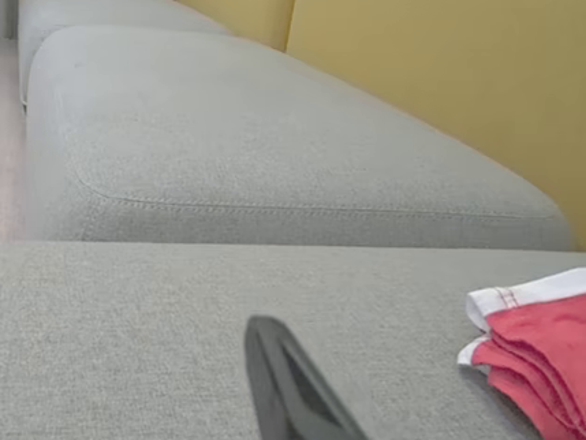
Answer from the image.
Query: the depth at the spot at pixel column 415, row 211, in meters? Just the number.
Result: 0.715
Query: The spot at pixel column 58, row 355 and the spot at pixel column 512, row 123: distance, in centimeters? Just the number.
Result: 82.8
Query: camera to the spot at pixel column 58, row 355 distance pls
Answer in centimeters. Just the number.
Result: 27.2
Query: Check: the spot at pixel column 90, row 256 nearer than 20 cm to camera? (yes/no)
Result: no
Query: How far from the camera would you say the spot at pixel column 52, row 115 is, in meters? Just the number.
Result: 0.870
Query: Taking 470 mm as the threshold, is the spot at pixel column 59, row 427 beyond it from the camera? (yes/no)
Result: no
